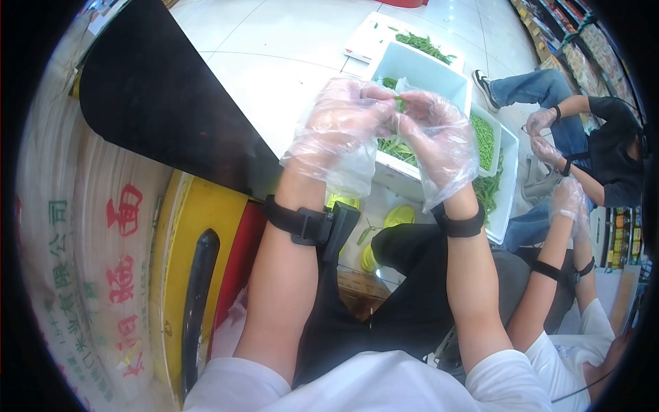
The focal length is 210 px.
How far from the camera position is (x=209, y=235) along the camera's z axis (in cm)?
14.8

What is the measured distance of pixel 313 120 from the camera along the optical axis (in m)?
0.179

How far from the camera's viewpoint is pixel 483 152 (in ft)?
2.198

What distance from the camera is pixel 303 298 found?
0.728 ft

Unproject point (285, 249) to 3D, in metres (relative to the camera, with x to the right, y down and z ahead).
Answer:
(-0.051, 0.043, 0.203)

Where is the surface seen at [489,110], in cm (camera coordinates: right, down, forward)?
(82.7, -51.8, 81.8)

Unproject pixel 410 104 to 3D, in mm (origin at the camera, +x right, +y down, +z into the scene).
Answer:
(87, -120, 215)

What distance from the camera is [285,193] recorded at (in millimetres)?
192

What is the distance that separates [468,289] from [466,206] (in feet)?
0.387

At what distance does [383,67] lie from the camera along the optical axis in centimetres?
71.8

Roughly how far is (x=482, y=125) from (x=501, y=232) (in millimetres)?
453

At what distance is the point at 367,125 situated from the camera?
0.184m

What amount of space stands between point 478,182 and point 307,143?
81.9 cm

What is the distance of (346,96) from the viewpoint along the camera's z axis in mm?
180

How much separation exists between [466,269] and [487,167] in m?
0.665

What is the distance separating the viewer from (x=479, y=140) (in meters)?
0.670

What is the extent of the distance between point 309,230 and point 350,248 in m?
0.586
